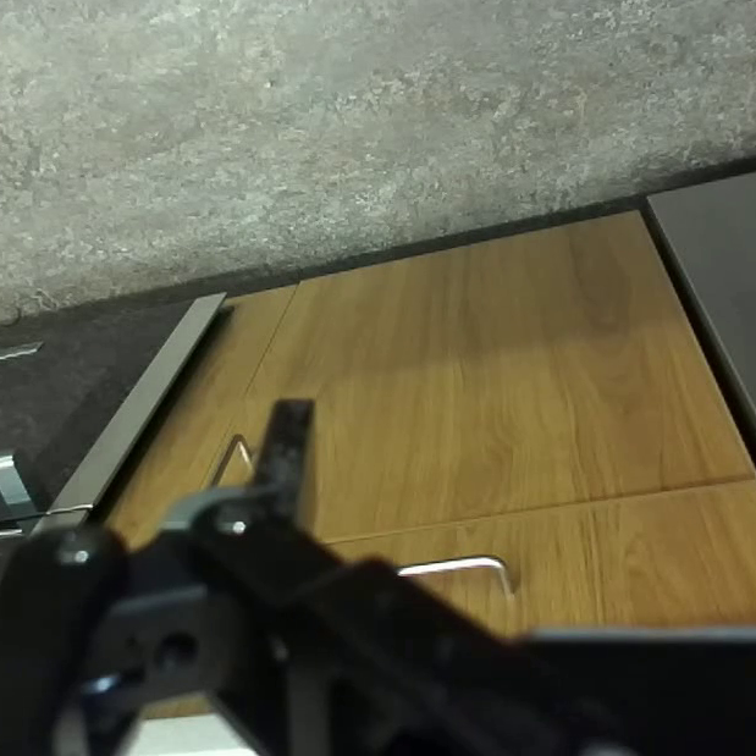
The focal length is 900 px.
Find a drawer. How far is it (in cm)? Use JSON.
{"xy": [496, 363], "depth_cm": 85.5}
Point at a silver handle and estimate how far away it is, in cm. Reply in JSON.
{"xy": [479, 562], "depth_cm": 59.7}
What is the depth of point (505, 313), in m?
0.955
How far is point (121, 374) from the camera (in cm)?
103.1
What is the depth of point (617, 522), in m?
0.604
